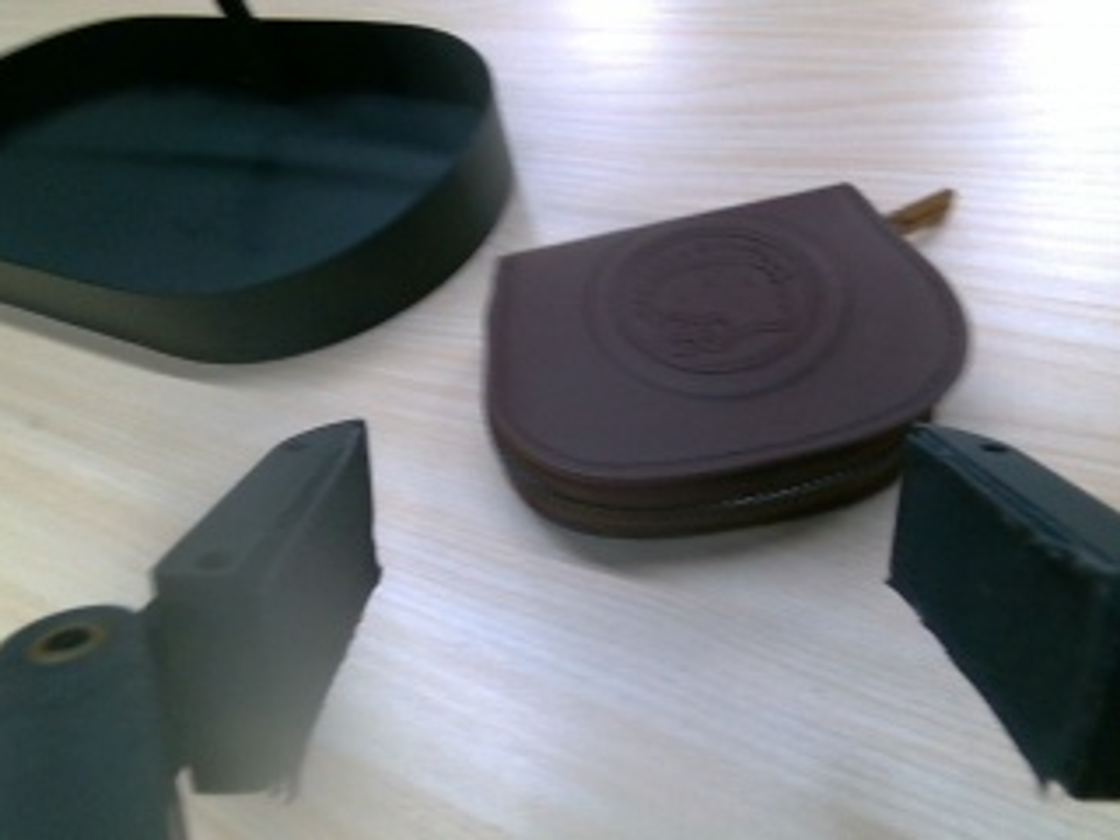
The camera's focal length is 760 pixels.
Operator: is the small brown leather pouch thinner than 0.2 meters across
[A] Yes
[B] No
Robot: [A] Yes
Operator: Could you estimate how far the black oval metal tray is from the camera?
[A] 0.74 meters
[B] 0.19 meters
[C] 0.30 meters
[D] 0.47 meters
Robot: [C] 0.30 meters
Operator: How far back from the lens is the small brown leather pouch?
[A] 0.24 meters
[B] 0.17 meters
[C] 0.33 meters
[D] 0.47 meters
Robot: [B] 0.17 meters
